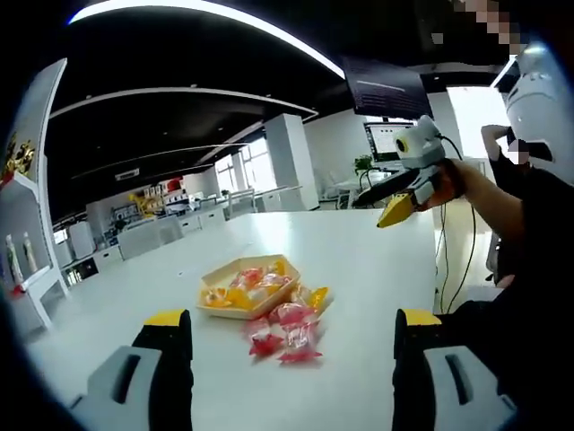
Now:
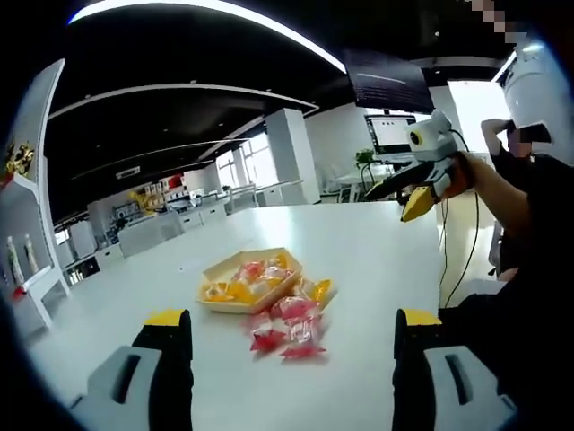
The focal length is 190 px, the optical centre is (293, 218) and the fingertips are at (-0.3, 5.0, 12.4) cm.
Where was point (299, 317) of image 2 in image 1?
[297, 323]
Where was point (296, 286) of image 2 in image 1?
[294, 293]
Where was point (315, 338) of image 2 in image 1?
[311, 343]
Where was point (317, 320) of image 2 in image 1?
[314, 325]
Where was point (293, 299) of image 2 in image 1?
[291, 305]
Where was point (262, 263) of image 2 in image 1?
[260, 270]
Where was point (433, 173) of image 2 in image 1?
[416, 180]
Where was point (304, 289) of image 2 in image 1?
[302, 296]
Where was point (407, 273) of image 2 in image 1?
[403, 280]
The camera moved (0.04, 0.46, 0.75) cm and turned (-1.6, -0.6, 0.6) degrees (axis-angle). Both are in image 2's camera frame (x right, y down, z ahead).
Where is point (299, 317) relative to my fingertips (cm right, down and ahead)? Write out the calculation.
Match in image 1: (297, 323)
Lens distortion: too large to triangulate
Estimated depth: about 20.8 cm
Right of the camera: about 0.8 cm
Down from the camera: about 12.0 cm
From the fingertips = (right, down, depth) - fingertips = (0.8, 12.0, 20.8) - (-0.3, 5.0, 12.4) = (1.1, 7.0, 8.4) cm
If I closed now, would that point be between the fingertips? no
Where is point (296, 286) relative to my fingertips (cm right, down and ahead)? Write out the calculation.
Match in image 1: (294, 293)
Lens distortion: small
With the camera's turn undone = (294, 293) rotated by (1.6, 0.6, -0.6) degrees = (297, 287)
Disparity in x = 297 - 296 = 1 px, too small to triangulate
Estimated depth: about 28.1 cm
Right of the camera: about 0.5 cm
Down from the camera: about 10.5 cm
From the fingertips = (right, down, depth) - fingertips = (0.5, 10.5, 28.1) - (-0.3, 5.0, 12.4) = (0.8, 5.5, 15.7) cm
If I closed now, would that point be between the fingertips? no
